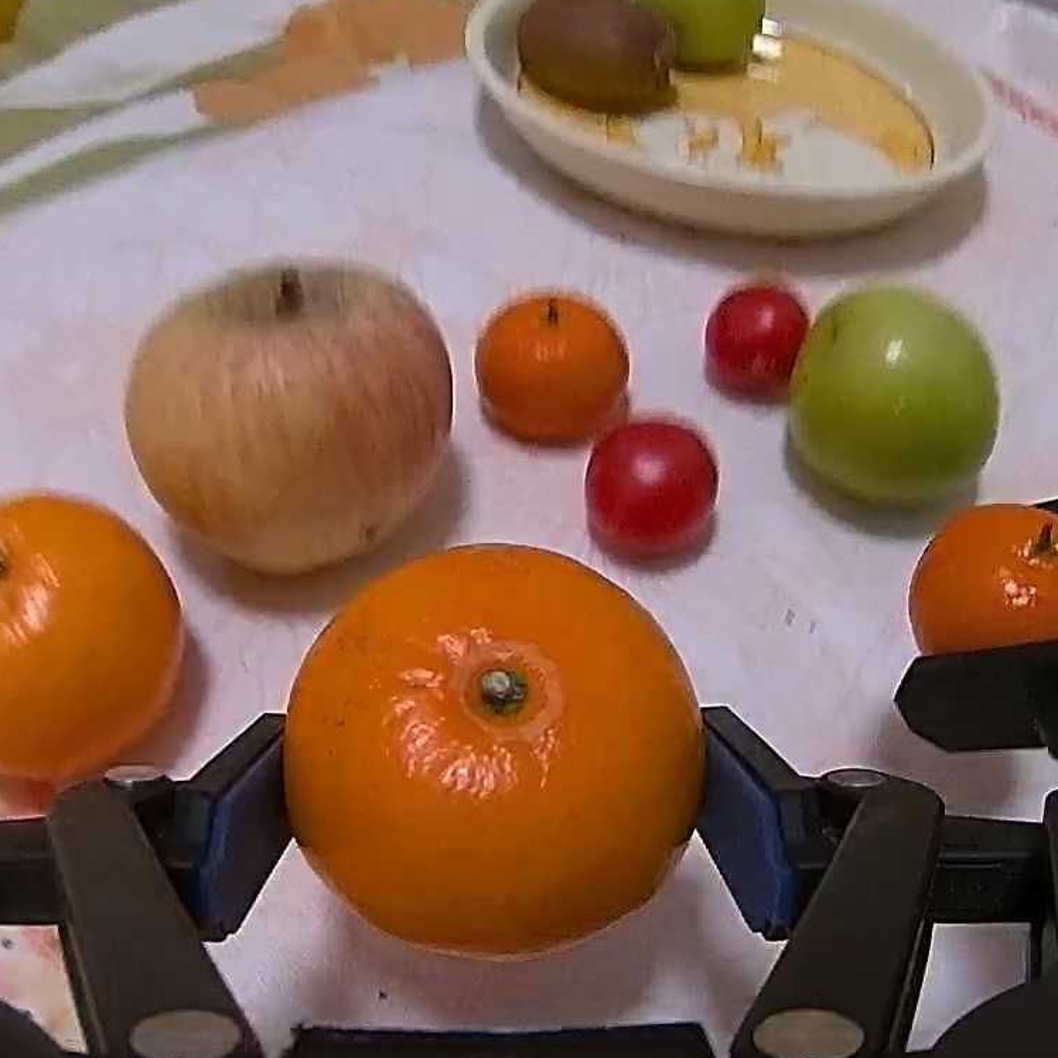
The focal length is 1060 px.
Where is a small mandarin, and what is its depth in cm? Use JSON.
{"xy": [552, 367], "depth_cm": 25.6}
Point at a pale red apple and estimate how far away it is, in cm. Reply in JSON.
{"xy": [292, 412], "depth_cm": 20.2}
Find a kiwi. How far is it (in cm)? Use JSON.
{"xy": [596, 48], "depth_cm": 35.3}
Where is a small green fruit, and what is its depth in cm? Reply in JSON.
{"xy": [702, 2], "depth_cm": 37.0}
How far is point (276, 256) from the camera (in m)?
0.321
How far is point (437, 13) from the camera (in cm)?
78.4
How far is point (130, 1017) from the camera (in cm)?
6.1
